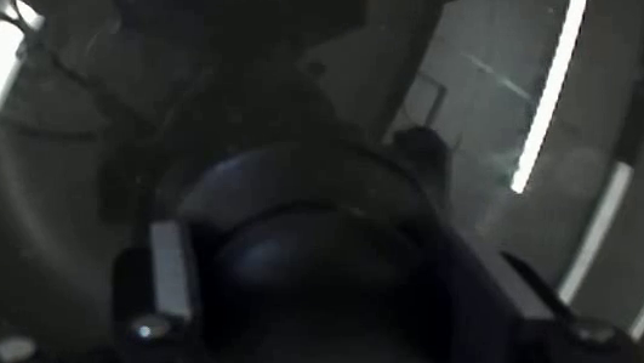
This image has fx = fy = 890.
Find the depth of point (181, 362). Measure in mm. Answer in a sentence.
The depth at point (181, 362) is 116 mm.
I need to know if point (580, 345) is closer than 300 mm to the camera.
Yes
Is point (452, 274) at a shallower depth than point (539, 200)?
Yes
